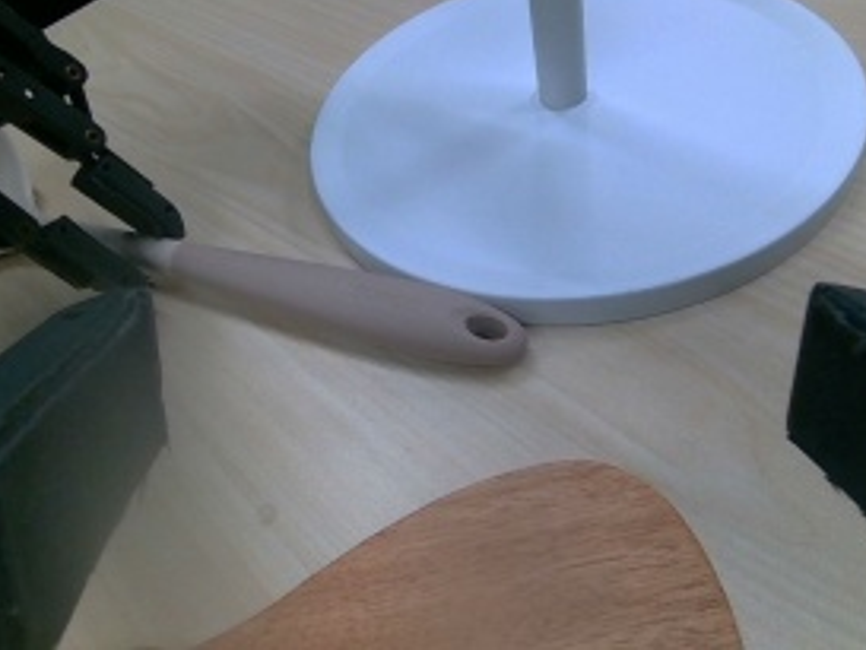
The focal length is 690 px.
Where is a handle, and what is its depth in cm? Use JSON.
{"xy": [410, 315], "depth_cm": 21.5}
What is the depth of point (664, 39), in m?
0.282
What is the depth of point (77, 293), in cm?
27.7
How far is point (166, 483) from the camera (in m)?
0.207
